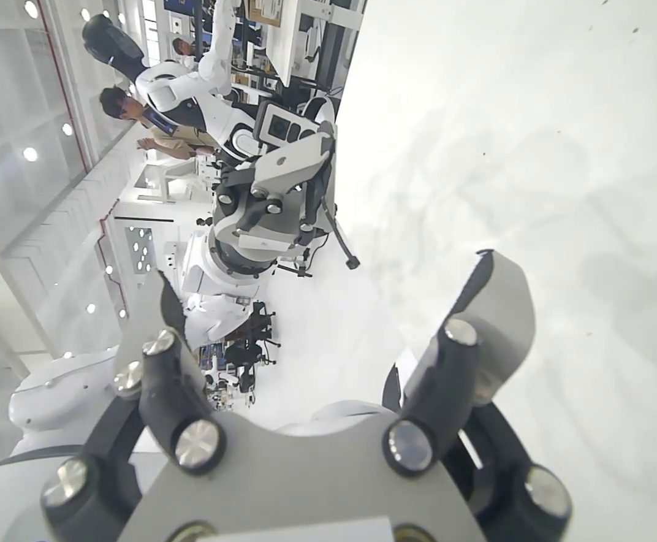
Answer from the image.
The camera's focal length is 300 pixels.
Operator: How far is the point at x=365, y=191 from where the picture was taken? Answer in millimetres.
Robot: approximately 387 millimetres
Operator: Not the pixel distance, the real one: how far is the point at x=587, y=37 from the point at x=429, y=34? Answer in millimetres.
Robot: approximately 160 millimetres
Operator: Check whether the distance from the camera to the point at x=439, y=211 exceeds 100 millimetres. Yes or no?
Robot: yes
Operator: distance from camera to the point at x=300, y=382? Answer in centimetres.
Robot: approximately 304.5 centimetres
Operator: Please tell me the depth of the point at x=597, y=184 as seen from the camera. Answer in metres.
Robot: approximately 0.159 metres
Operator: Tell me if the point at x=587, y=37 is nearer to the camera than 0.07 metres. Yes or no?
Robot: no
